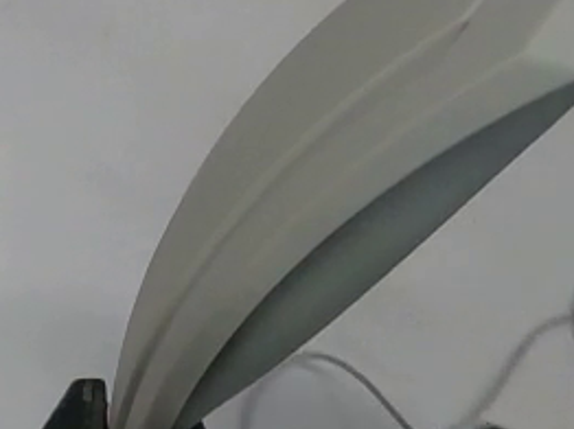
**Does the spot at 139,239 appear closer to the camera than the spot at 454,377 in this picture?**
yes

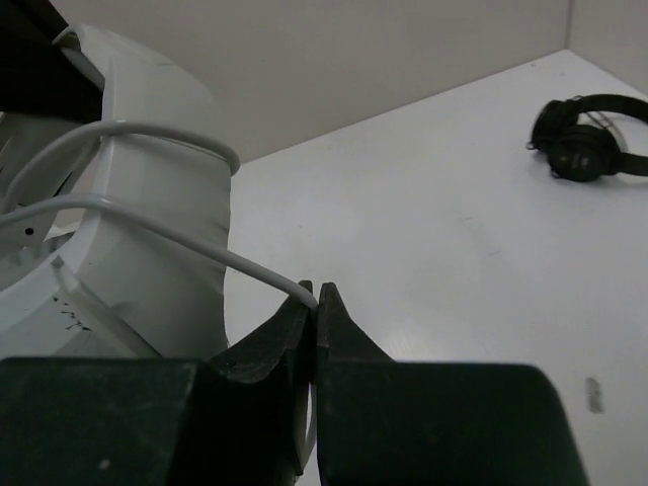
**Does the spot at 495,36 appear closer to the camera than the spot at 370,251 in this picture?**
no

